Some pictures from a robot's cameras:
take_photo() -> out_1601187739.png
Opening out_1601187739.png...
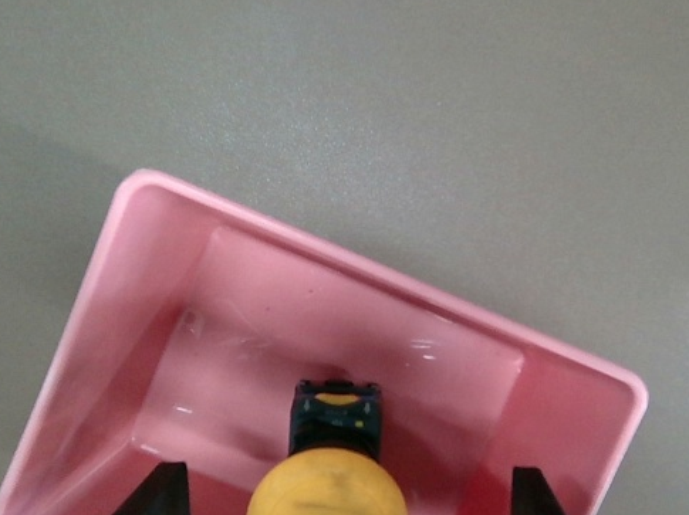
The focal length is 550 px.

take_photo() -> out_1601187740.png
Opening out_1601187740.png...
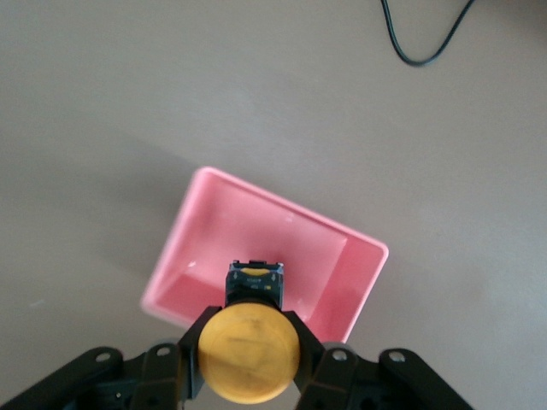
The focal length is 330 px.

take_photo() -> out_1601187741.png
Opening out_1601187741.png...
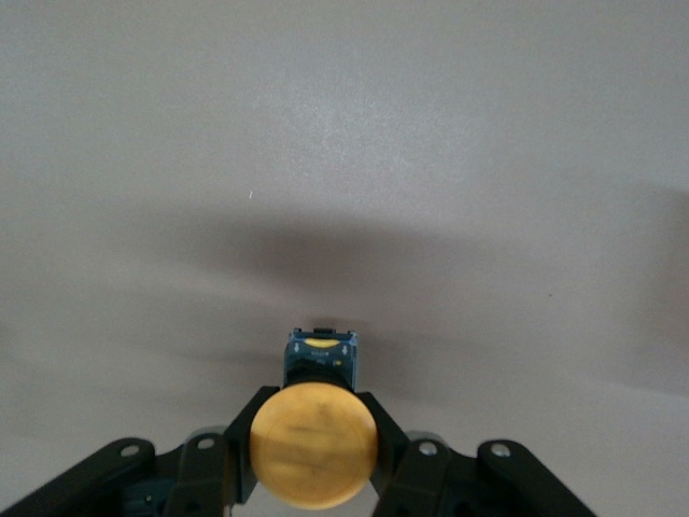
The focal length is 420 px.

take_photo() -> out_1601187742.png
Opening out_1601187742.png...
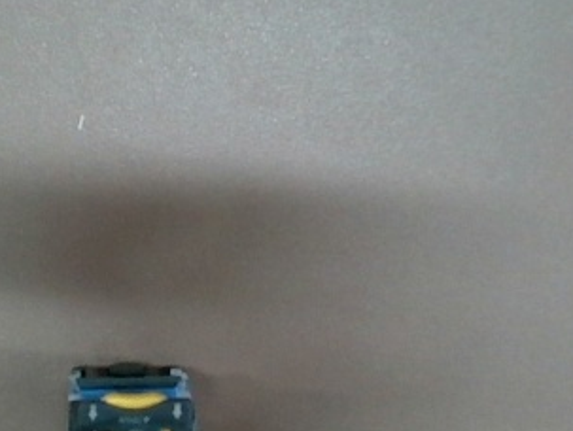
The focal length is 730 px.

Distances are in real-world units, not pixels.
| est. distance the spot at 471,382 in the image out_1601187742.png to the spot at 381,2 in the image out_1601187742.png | 10.3 centimetres. |
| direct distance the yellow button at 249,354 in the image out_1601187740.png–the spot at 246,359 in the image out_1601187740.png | 0.2 centimetres. |
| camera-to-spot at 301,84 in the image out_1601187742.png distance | 19.0 centimetres. |
